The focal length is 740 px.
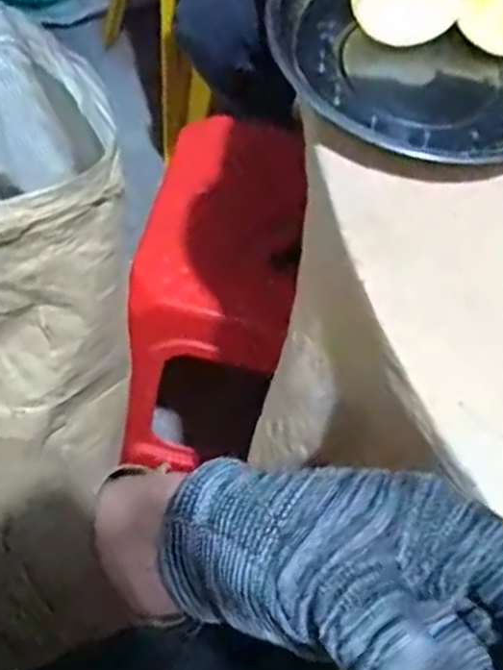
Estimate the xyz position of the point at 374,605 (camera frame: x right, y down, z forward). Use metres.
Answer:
(0.032, 0.071, 0.189)

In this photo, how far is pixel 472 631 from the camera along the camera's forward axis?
20.9 cm

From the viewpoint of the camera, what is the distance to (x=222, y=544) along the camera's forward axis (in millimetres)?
216

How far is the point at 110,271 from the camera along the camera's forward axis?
608 mm

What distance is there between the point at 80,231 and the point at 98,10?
1432 millimetres

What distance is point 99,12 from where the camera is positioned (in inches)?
70.49

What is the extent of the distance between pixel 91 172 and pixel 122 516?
325mm

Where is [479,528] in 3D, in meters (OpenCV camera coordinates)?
(0.063, 0.054, 0.203)

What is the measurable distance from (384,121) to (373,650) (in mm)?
328

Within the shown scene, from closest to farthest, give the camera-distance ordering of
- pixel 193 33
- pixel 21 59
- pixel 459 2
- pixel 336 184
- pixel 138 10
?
pixel 336 184, pixel 459 2, pixel 21 59, pixel 193 33, pixel 138 10

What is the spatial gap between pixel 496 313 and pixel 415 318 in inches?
1.79

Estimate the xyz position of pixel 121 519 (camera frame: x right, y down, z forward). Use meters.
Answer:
(-0.046, 0.065, 0.253)

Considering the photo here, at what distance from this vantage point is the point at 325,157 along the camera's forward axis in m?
0.420

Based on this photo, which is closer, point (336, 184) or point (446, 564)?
point (446, 564)

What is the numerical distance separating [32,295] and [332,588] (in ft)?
1.435

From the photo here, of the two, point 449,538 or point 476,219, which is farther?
point 476,219

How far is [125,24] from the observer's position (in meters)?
1.712

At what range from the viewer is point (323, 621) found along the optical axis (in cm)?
19.1

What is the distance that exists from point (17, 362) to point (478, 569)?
0.515 metres

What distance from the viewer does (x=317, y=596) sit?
0.194 metres

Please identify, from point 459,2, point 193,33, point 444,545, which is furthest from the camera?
point 193,33

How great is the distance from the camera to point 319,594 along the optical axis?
194mm

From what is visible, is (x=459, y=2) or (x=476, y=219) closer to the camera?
(x=476, y=219)
